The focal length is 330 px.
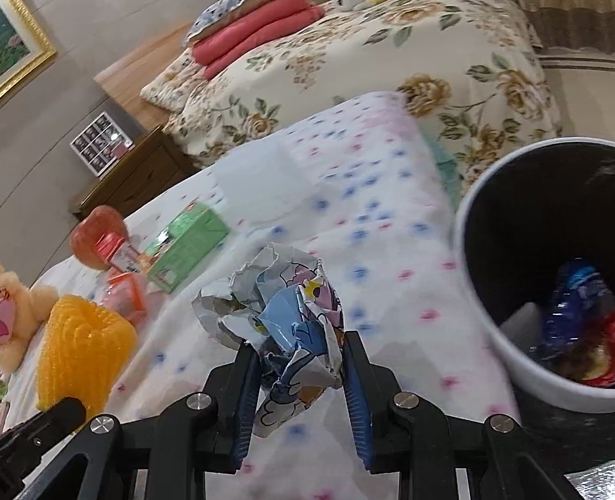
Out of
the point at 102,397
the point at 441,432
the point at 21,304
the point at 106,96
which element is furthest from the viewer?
the point at 106,96

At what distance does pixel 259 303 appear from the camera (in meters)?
0.118

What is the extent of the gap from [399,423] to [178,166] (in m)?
1.510

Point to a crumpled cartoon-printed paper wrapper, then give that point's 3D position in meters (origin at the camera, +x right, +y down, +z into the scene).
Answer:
[286, 316], at (-0.007, 0.022, 0.108)

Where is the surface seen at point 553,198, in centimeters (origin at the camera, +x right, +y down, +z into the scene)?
(21.0, -4.5, 21.9)

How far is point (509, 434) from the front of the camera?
0.058 metres

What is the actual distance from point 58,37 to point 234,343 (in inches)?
78.94

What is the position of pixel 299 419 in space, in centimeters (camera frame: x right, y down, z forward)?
(-0.4, 8.1, 14.1)

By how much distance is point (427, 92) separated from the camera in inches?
27.60

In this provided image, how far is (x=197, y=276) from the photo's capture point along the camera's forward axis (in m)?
0.270

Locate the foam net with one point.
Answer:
(85, 353)

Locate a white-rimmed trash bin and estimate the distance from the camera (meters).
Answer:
(504, 342), 0.133 meters

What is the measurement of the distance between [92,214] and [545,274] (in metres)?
0.545

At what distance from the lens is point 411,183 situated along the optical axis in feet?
0.710

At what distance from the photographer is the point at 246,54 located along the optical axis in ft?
3.630

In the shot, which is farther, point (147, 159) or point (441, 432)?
point (147, 159)

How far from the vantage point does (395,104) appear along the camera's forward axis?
33.7cm

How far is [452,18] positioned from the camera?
57.8cm

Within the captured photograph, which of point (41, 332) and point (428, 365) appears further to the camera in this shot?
point (41, 332)

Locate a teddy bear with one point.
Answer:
(0,305)

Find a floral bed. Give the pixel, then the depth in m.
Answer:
(345, 66), 0.793 m

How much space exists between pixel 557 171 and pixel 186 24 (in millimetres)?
2250
